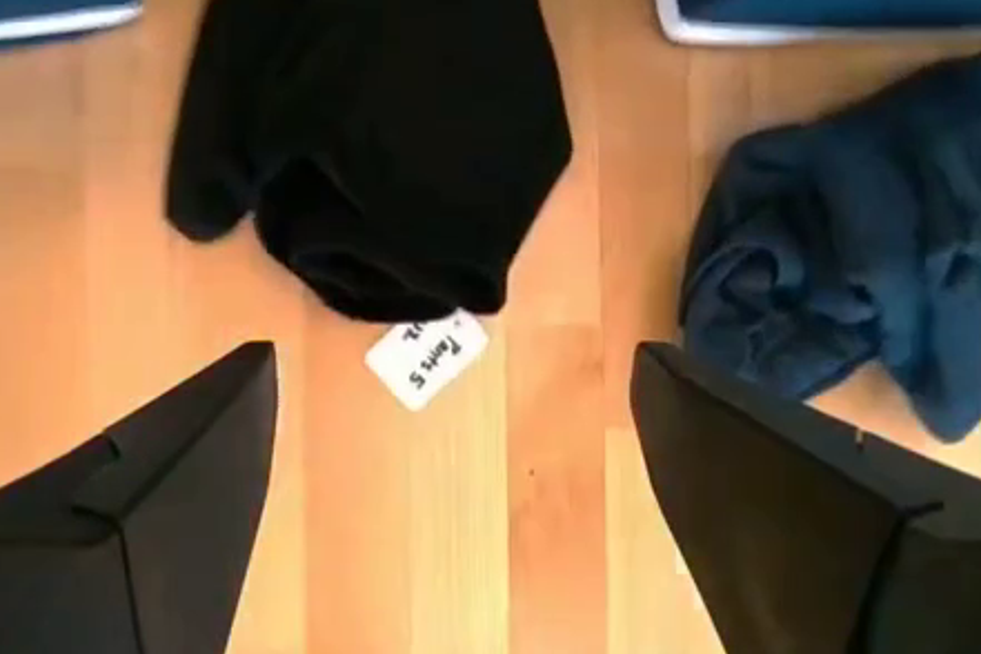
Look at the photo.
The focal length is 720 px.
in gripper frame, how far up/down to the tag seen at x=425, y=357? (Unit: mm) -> 104 mm down.
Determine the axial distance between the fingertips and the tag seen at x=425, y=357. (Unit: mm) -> Approximately 208 mm.
